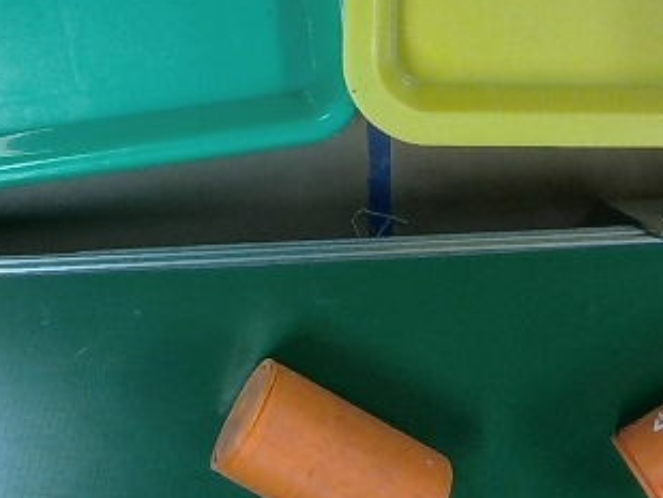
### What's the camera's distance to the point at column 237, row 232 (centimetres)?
44.9

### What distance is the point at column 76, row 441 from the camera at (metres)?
0.395

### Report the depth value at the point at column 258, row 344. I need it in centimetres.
38.9

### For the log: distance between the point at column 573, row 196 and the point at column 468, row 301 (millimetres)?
95

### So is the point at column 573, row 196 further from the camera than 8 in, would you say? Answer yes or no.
Yes.

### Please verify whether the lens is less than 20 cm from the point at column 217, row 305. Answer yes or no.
No.

